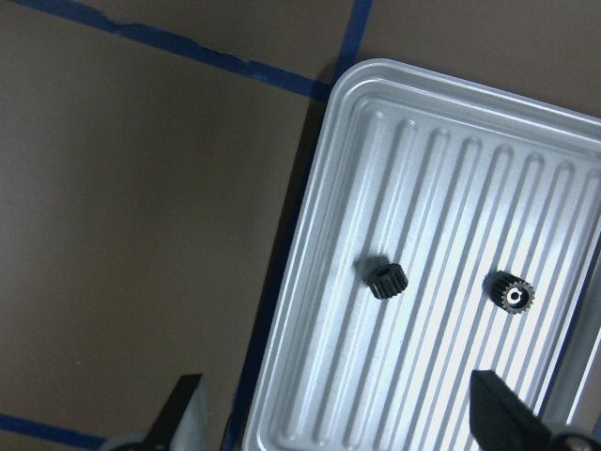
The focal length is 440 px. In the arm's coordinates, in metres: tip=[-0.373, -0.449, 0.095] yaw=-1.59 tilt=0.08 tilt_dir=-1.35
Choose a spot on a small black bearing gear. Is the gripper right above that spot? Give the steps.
Small black bearing gear: at (512, 293)
Going straight down, the gripper lands at: (310, 307)
Offset right in the image ≈ 0.120 m
Offset up in the image ≈ 0.005 m
Image right, in the arm's axes = (cos(yaw), sin(yaw)) = (cos(-1.59), sin(-1.59)) = (-0.019, -1.000)
Image up, in the arm's axes = (-sin(yaw), cos(yaw)) = (1.000, -0.019)
Move = offset right × image right + offset up × image up = 0.120 × (-0.019, -1.000) + 0.005 × (1.000, -0.019) = (0.003, -0.120) m
Target = tip + move = (-0.373, -0.449) + (0.003, -0.120) = (-0.370, -0.569) m
Distance to move = √(0.003² + (-0.120)²) = 0.120 m
Lined up (within 0.02 m)? 0.120 ≥ 0.02, so no
